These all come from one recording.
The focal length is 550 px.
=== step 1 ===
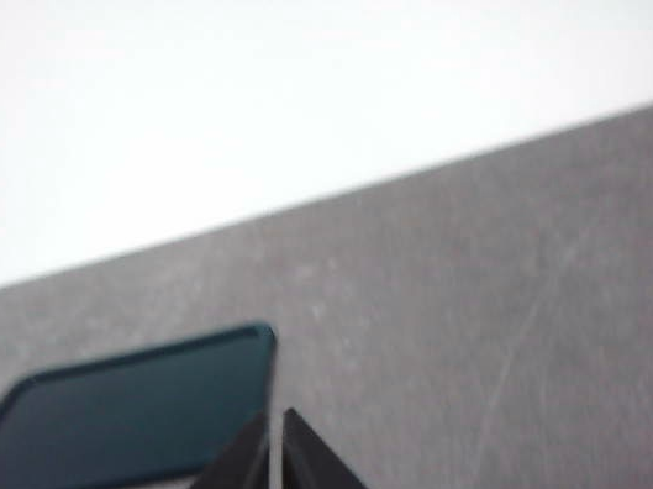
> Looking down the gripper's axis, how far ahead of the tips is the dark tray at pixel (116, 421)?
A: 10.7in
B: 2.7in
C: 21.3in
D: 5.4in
A
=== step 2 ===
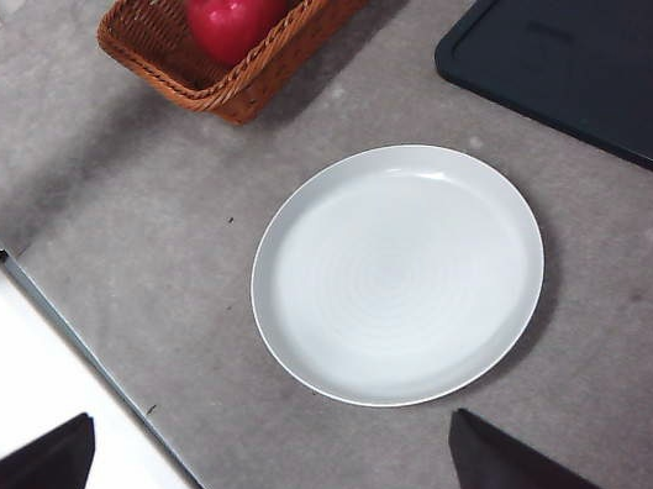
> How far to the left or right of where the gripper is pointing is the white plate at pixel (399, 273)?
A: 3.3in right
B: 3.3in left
A
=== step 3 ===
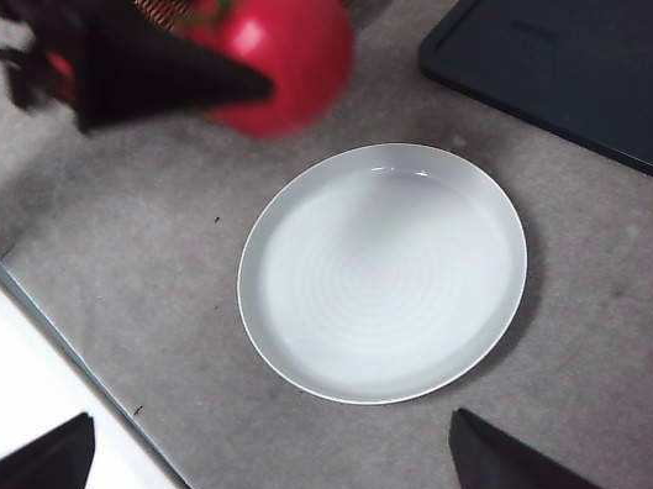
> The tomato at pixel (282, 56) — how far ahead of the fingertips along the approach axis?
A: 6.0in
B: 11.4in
A
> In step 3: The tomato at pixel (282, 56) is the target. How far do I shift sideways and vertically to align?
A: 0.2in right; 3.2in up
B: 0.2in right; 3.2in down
A
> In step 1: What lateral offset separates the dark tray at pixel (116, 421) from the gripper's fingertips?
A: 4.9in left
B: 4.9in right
A
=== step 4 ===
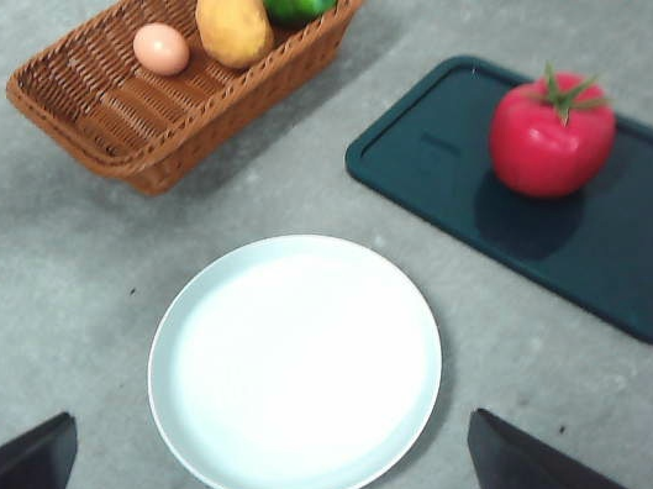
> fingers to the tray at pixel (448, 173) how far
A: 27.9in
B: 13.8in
B
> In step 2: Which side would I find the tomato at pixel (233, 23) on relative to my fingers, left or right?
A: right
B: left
B
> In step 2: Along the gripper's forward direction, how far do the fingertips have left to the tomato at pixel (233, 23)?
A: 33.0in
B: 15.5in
B
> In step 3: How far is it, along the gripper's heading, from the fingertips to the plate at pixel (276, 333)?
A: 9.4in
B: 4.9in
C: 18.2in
A
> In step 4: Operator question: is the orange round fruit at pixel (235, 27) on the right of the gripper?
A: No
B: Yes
A
